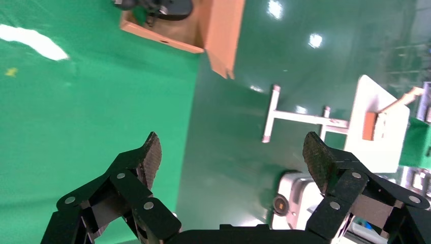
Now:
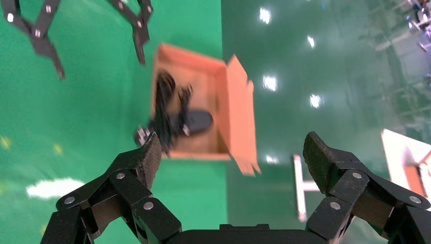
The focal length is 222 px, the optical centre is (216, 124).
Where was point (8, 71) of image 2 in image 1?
out of view
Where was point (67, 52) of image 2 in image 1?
out of view
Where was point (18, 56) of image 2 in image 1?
out of view
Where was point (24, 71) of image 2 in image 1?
out of view
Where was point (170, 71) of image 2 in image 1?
out of view
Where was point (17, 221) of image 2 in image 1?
out of view
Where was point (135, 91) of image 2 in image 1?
out of view
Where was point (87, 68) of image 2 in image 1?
out of view
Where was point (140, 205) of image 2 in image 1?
on the gripper
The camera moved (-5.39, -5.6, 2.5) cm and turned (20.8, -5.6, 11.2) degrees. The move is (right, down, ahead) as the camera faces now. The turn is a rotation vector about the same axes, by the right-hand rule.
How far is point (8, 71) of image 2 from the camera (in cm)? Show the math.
In image 1: out of view, so can't triangulate
Depth by eye ≈ 37.3 cm
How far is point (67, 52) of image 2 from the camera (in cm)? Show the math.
In image 1: out of view, so can't triangulate
Depth by eye ≈ 43.1 cm
